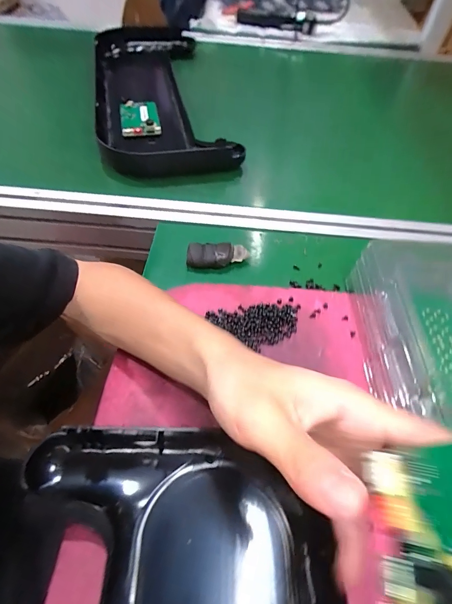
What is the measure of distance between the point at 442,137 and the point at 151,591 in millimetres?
1262

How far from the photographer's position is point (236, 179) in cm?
52.6

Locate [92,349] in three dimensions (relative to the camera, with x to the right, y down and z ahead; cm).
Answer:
(-38.1, 13.6, 101.1)

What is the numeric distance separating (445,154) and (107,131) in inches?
41.08

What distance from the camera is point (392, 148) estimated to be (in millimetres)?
1155

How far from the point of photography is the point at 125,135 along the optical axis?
1.883ft

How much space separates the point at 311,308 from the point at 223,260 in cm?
11.2

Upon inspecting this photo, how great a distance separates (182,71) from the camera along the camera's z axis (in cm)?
81.6

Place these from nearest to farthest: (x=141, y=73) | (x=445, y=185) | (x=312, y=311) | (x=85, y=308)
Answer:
(x=85, y=308) < (x=312, y=311) < (x=141, y=73) < (x=445, y=185)

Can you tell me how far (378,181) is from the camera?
1.31m

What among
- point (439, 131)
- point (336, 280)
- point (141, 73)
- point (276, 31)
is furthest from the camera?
point (439, 131)

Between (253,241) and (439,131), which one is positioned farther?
(439,131)

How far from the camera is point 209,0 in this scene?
1.08m

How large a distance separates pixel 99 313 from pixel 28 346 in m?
0.83

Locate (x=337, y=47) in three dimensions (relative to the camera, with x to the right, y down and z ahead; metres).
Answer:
(0.285, -0.647, 0.905)

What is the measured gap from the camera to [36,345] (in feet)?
3.28

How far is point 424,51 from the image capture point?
0.86 metres

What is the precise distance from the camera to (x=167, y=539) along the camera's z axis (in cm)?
31.4

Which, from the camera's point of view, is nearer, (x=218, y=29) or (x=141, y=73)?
(x=141, y=73)

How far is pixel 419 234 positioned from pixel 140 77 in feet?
2.00

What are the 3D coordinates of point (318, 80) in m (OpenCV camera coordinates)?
(0.249, -0.597, 0.961)

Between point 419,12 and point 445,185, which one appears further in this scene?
point 419,12

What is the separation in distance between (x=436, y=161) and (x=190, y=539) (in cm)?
127.3
